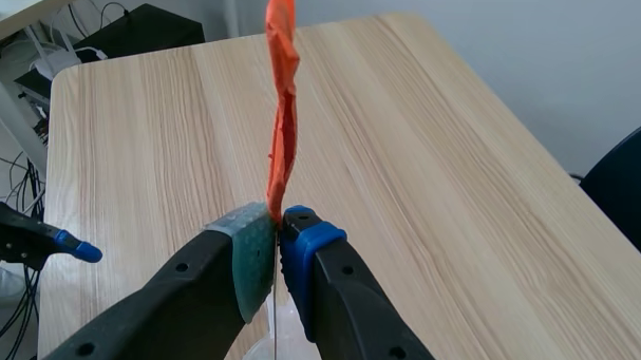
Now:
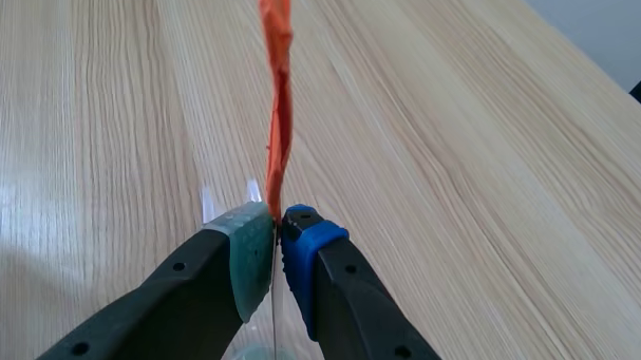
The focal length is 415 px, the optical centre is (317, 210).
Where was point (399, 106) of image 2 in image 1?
[398, 202]
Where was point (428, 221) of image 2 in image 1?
[417, 297]
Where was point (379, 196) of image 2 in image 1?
[382, 278]
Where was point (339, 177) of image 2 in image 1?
hidden
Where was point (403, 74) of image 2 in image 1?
[402, 174]
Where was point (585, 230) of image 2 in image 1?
[534, 304]
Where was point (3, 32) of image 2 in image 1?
[100, 144]
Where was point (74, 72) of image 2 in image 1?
[154, 177]
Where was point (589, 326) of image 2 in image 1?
out of view
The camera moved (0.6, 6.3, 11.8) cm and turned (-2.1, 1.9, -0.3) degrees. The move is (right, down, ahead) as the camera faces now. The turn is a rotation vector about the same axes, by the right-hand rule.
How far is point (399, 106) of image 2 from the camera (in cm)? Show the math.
In image 1: (398, 202)
Lens distortion: small
Corrected for the turn = (398, 202) rotated by (2.1, -1.9, 0.3) degrees = (384, 187)
Shift in y = 187 - 106 = 81 px
Pixels from centre = 187 - 210 = -23 px
Depth = (focal length * move down - pixels from centre * move ahead) / shift = (415 * 6.3 - (-23) * 11.8) / 81 = (2614.5 - (-271.4)) / 81 = 2885.9 / 81 = 35.6 cm
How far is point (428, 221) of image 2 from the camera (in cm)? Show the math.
In image 1: (417, 297)
Lens distortion: small
Corrected for the turn = (417, 297) rotated by (2.1, -1.9, 0.3) degrees = (401, 281)
Shift in y = 281 - 221 = 60 px
Pixels from centre = 281 - 210 = 71 px
Depth = (focal length * move down - pixels from centre * move ahead) / shift = (415 * 6.3 - 71 * 11.8) / 60 = (2614.5 - 837.8) / 60 = 1776.7 / 60 = 29.6 cm
